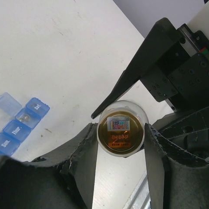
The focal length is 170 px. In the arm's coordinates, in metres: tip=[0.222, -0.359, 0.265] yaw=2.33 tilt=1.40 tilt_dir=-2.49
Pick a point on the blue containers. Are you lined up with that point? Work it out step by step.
Blue containers: at (17, 126)
Spot straight below the gripper: (121, 126)
Gap right in the image ≈ -0.085 m
Gap up in the image ≈ 0.053 m
Image right, in the arm's axes = (cos(yaw), sin(yaw)) = (cos(2.33), sin(2.33)) = (-0.688, 0.725)
Image up, in the arm's axes = (-sin(yaw), cos(yaw)) = (-0.725, -0.688)
Move = gap right × image right + gap up × image up = -0.085 × (-0.688, 0.725) + 0.053 × (-0.725, -0.688) = (0.020, -0.098) m
Goal = tip + move = (0.222, -0.359) + (0.020, -0.098) = (0.242, -0.457) m
Distance to move = √(0.020² + (-0.098)²) = 0.100 m
Lined up (within 0.02 m)? 0.100 ≥ 0.02, so no
